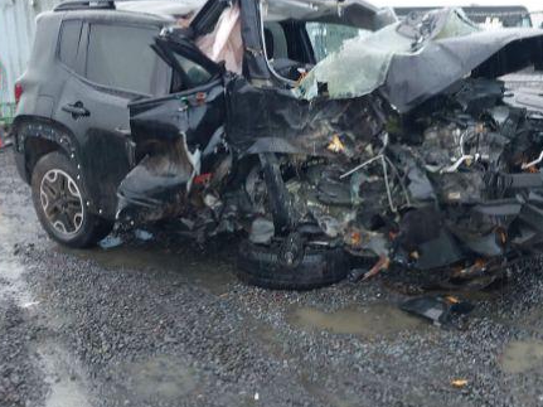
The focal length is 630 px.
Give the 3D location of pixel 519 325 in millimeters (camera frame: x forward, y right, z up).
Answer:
(3819, 1525, -750)

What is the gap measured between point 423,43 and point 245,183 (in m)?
1.53

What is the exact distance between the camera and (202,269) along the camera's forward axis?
16.4 ft

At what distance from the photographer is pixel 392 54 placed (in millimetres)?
3730

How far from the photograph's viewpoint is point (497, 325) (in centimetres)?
382

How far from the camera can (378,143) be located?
3.84 m

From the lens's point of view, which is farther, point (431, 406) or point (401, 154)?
point (401, 154)

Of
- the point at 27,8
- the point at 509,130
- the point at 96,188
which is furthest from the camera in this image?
the point at 27,8

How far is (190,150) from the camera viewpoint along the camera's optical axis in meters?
4.16

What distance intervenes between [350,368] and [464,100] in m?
1.72

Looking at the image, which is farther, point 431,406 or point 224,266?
point 224,266

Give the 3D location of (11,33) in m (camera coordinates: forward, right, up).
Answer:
(11.94, -4.91, 3.22)

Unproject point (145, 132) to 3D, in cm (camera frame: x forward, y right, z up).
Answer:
(425, -85, 48)

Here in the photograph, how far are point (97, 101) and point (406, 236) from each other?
261 centimetres

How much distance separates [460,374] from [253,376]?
3.63 feet

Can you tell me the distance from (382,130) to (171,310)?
1.84 m

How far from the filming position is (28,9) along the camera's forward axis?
1153 cm

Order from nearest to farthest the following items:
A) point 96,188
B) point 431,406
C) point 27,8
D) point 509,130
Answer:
point 431,406
point 509,130
point 96,188
point 27,8

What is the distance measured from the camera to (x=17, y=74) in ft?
39.7

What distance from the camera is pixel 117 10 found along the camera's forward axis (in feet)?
16.3

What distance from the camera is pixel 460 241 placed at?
378 centimetres

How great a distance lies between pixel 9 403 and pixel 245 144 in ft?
6.79

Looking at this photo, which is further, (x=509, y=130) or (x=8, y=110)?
(x=8, y=110)
